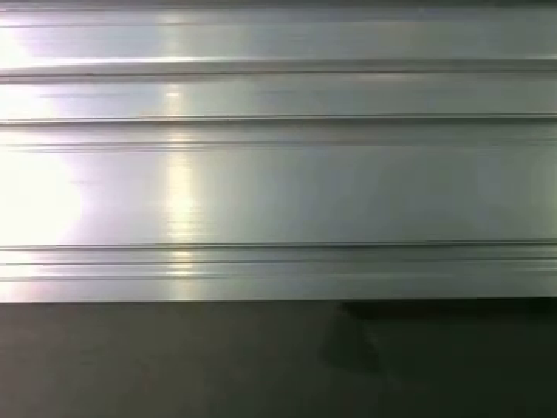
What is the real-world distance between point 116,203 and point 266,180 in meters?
0.056

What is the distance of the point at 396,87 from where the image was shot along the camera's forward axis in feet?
0.700

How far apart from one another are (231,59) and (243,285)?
8.1 centimetres

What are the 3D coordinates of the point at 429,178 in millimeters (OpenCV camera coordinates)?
(55, -11, 221)

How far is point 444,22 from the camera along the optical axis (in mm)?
209

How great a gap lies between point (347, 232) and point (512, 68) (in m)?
0.082

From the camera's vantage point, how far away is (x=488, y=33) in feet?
0.681

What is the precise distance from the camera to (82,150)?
0.758 feet

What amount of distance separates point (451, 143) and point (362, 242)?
48 mm

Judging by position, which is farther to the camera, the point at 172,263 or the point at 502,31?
the point at 172,263

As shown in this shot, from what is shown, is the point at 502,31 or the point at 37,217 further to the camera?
the point at 37,217

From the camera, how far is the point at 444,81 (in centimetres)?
21.1

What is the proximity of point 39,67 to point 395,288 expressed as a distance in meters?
0.148

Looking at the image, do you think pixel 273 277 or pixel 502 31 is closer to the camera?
pixel 502 31

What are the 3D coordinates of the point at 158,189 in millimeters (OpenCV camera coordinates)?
(-43, -7, 230)

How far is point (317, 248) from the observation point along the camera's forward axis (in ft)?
0.762

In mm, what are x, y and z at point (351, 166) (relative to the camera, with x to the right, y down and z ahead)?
(27, -15, 222)

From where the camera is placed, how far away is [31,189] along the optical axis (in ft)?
0.772

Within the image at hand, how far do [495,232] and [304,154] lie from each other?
76 millimetres

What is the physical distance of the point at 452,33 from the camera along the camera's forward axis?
0.209 meters

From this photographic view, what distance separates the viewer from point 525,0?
0.205 meters
